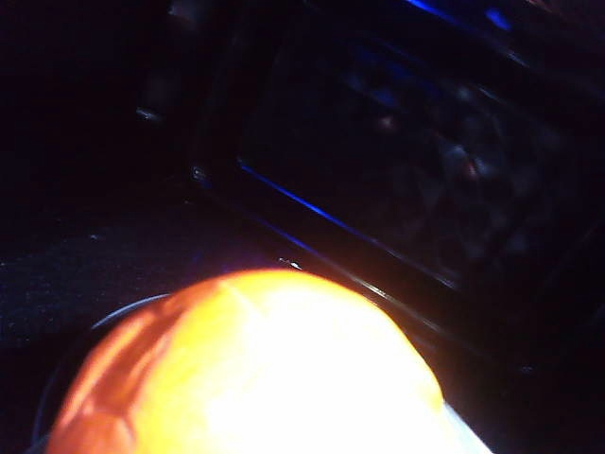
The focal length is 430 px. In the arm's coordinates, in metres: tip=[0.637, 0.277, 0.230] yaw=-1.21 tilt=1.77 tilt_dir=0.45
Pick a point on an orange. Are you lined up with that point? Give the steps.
Orange: at (255, 369)
Spot straight below the gripper: (267, 392)
Error right in the image ≈ -0.009 m
Error up in the image ≈ -0.018 m (measured in the arm's xy plane; from this camera angle, the point appears above the landing spot)
Image right, in the arm's axes = (cos(yaw), sin(yaw)) = (cos(-1.21), sin(-1.21)) = (0.353, -0.936)
Image up, in the arm's axes = (-sin(yaw), cos(yaw)) = (0.936, 0.353)
Move = error right * image right + error up * image up = -0.009 * (0.353, -0.936) + (-0.018) * (0.936, 0.353) = (-0.020, 0.002) m
New position = tip + move = (0.637, 0.277) + (-0.020, 0.002) = (0.617, 0.279) m
Distance to move = sqrt((-0.020)^2 + 0.002^2) = 0.02010 m
Lined up (within 0.02 m)? 0.02010 >= 0.02, so no
